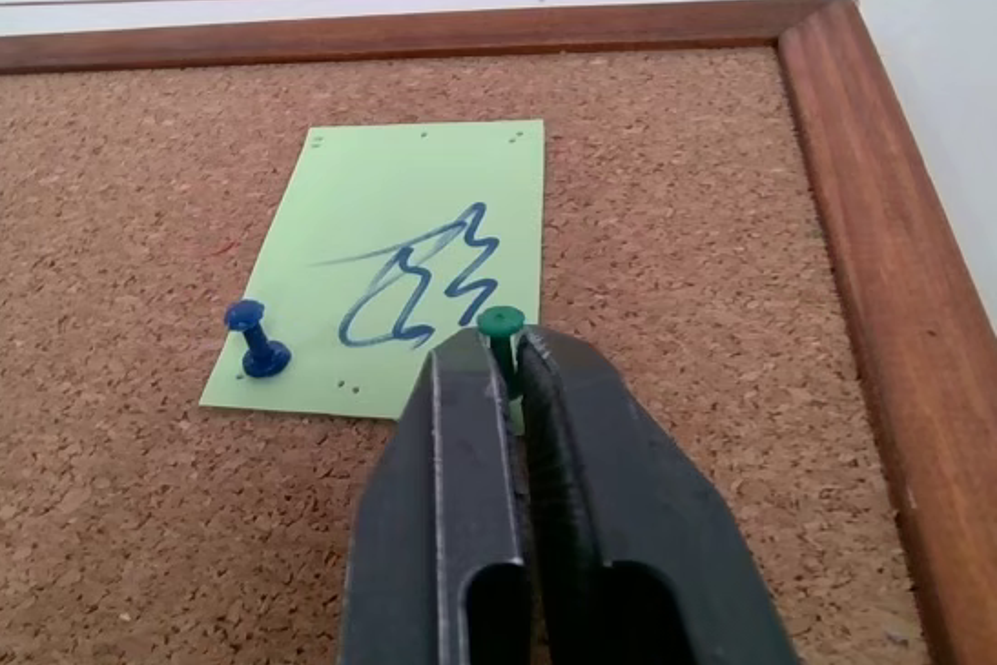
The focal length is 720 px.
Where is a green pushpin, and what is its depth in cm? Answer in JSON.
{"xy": [500, 323], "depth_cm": 10.7}
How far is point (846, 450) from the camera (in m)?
0.098
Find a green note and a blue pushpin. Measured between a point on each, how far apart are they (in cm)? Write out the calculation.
Green note: at (385, 274), depth ≈ 13.2 cm
Blue pushpin: at (259, 341), depth ≈ 11.7 cm
Gap in the image plane ≈ 2.3 cm
Depth gap = 13.2 - 11.7 = 1.5 cm
Distance = √(gap in the image plane² + depth gap²) = √(2.3² + 1.5²) = 2.7 cm
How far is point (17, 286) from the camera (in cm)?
14.3
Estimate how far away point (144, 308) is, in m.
0.134
